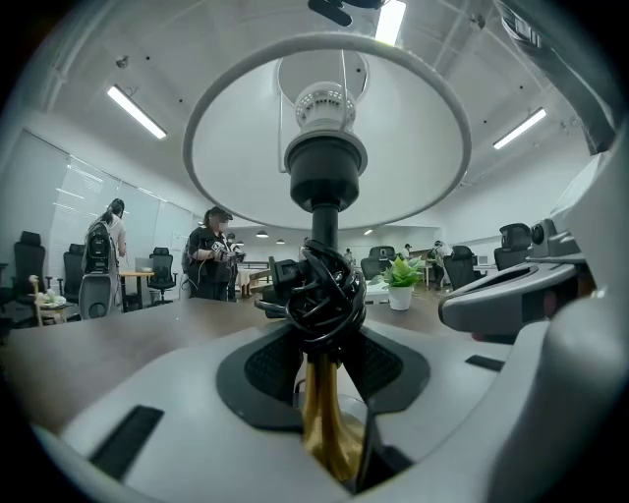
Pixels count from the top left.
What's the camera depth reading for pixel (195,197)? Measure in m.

The distance from the camera to pixel (195,197) is 3.46 m.

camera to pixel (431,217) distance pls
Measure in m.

Pixel (431,217) appears at a camera distance of 4.55 m.

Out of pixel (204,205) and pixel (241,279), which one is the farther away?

For pixel (204,205) versus pixel (241,279), the deeper object is pixel (204,205).

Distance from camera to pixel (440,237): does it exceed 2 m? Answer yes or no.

yes

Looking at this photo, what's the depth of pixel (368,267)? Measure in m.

Pixel (368,267) has a depth from the camera of 1.65 m.

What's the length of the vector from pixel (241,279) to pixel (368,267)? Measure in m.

From pixel (241,279) to pixel (368,267) it is 2.95 m.

